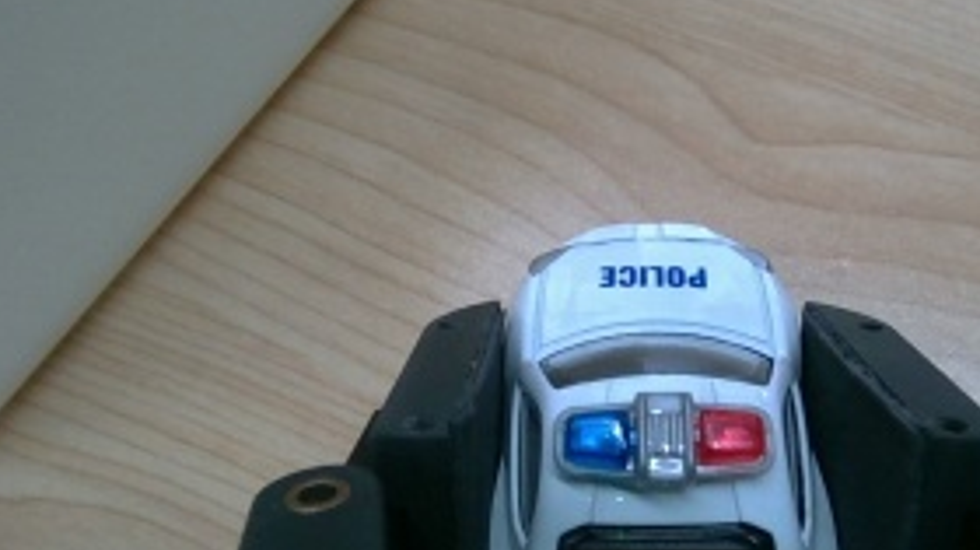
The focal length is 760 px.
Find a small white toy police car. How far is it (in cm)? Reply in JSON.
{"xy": [663, 530], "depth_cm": 8.2}
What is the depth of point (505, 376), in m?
0.095
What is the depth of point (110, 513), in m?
0.129
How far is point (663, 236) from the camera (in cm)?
10.0
